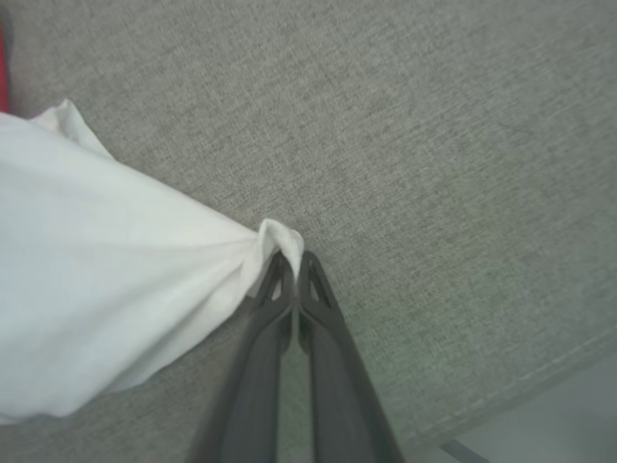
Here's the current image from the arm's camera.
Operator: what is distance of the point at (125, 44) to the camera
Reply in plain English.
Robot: The depth of the point at (125, 44) is 12.9 centimetres.
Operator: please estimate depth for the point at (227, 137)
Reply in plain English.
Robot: The z-distance from the camera to the point at (227, 137) is 12.8 centimetres.
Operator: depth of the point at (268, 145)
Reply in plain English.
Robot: Seen from the camera, the point at (268, 145) lies at a depth of 12.7 centimetres.
